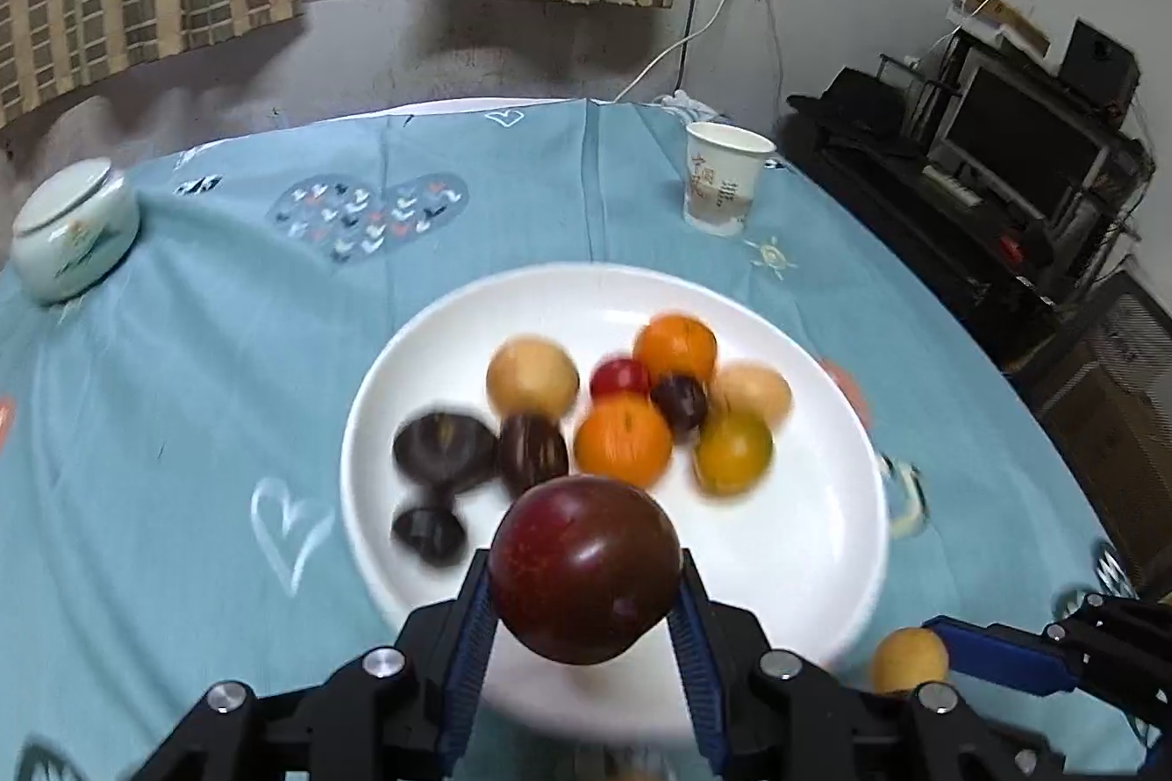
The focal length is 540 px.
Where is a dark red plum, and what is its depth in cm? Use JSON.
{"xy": [585, 570], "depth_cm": 9.6}
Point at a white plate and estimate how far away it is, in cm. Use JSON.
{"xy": [809, 562], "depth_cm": 23.8}
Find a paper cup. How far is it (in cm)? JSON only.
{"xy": [725, 175], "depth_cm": 37.7}
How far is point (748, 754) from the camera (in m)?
0.063
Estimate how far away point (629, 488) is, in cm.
10.9
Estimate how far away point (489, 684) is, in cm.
16.7
